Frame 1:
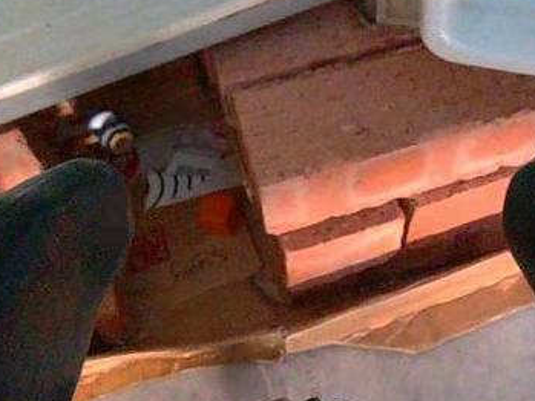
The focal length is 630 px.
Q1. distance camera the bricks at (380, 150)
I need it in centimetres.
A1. 40.0 cm

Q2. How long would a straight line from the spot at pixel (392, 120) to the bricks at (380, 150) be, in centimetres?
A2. 2.6 cm

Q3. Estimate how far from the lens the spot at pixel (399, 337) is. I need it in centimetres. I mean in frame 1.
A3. 53.4 cm

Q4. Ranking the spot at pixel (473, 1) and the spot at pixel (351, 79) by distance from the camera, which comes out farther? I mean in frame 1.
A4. the spot at pixel (351, 79)

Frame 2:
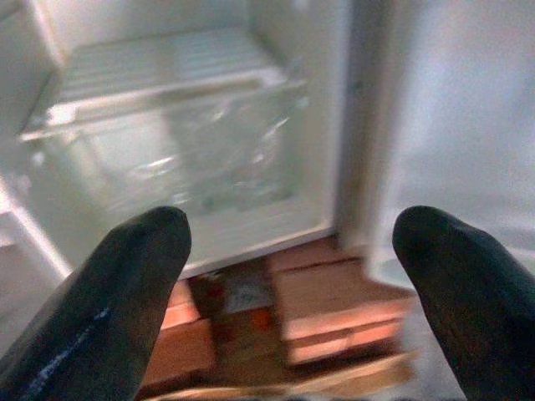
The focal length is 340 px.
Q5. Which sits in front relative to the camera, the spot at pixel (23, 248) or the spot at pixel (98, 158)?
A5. the spot at pixel (23, 248)

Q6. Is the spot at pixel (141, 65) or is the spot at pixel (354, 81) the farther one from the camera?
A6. the spot at pixel (141, 65)

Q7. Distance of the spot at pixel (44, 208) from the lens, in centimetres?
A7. 42.1 cm

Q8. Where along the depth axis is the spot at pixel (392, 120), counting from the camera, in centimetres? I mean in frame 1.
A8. 41.1 cm

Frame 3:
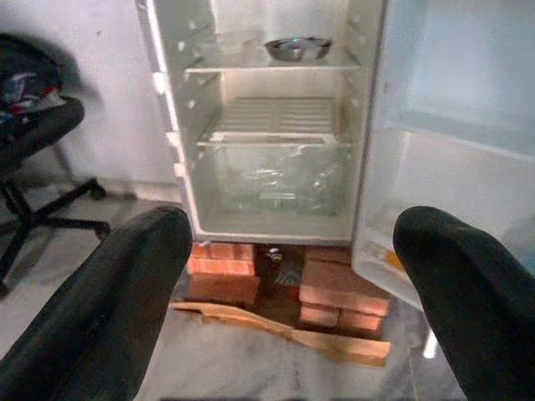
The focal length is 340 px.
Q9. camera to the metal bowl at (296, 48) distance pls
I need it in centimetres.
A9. 74.7 cm

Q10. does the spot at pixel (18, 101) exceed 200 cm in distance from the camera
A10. no

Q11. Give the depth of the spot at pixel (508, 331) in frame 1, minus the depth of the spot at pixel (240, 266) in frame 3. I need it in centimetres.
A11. -46.4 cm

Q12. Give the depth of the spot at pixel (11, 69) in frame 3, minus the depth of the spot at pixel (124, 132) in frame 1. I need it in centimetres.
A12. 34.7 cm

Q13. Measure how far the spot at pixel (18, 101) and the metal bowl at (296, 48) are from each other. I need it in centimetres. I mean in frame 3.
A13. 84.3 cm

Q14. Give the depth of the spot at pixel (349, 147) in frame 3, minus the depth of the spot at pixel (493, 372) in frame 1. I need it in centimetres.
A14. 30.8 cm

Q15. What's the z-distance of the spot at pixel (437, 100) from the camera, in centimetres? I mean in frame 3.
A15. 53.2 cm

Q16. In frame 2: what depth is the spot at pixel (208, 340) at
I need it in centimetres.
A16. 62.6 cm

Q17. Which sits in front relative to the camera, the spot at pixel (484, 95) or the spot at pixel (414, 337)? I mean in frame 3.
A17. the spot at pixel (484, 95)

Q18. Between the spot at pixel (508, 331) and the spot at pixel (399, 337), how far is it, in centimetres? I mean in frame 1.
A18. 9.1 cm

